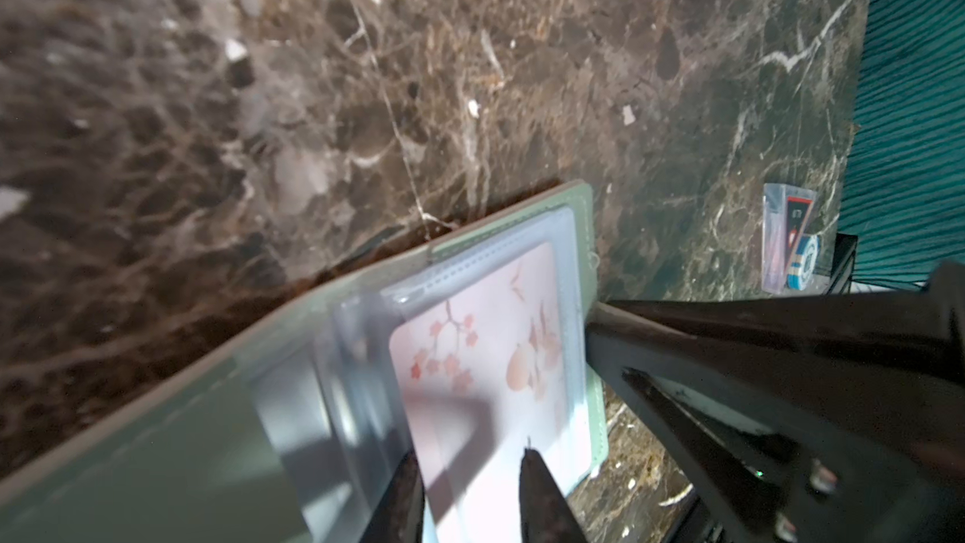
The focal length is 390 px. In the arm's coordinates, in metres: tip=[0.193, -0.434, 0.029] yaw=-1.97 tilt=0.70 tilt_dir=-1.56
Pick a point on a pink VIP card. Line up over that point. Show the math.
Pink VIP card: at (477, 357)
Spot straight below the gripper: (456, 465)
Error right in the picture: about 0.008 m
Error up in the picture: about 0.025 m
Picture right, in the arm's axes = (cos(yaw), sin(yaw)) = (cos(-1.97), sin(-1.97)) = (-0.389, -0.921)
Picture up, in the arm's axes = (-sin(yaw), cos(yaw)) = (0.921, -0.389)
Move = error right * picture right + error up * picture up = 0.008 * (-0.389, -0.921) + 0.025 * (0.921, -0.389) = (0.020, -0.017) m
Target = tip + move = (0.193, -0.434) + (0.020, -0.017) = (0.213, -0.451) m
Distance to move = sqrt(0.020^2 + (-0.017)^2) = 0.026 m
Lined up before the move (within 0.02 m)? 0.026 >= 0.02, so no
